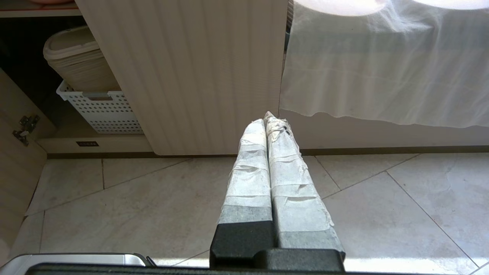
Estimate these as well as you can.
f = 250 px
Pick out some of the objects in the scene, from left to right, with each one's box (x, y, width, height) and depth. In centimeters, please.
- beige cabinet: [0, 0, 288, 249], 60.2 cm
- beige plastic container: [44, 26, 76, 66], 66.9 cm
- white plastic basket: [57, 81, 86, 53], 80.5 cm
- sheer white curtain: [280, 0, 209, 128], 57.5 cm

